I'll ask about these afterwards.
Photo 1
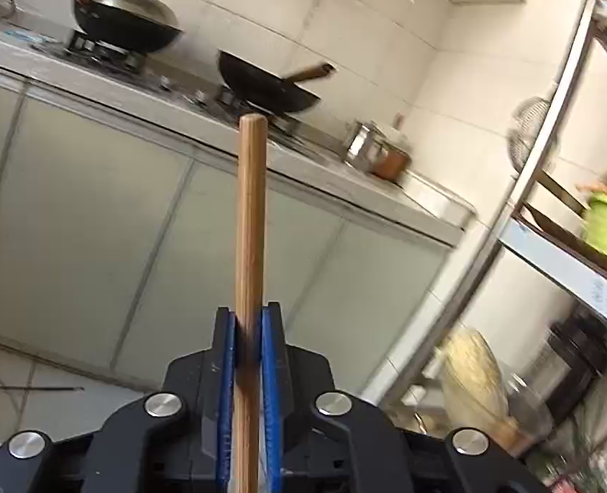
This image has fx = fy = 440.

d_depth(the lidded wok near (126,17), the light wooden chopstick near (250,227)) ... 772 mm
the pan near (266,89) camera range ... 1080 mm
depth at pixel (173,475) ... 67 mm
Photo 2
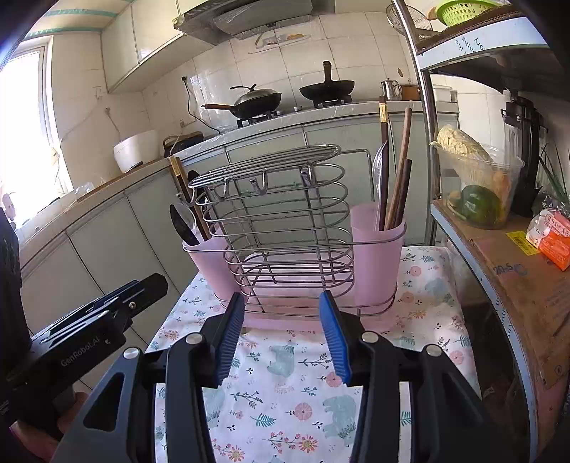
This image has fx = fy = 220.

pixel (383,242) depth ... 192 mm
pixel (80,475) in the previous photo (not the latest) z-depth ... 66 mm
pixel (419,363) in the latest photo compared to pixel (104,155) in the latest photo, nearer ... pixel (419,363) in the latest photo
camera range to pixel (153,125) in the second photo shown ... 1498 mm
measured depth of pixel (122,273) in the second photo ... 758 mm
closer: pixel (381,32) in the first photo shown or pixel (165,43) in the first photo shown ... pixel (165,43) in the first photo shown
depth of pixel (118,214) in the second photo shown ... 760 mm
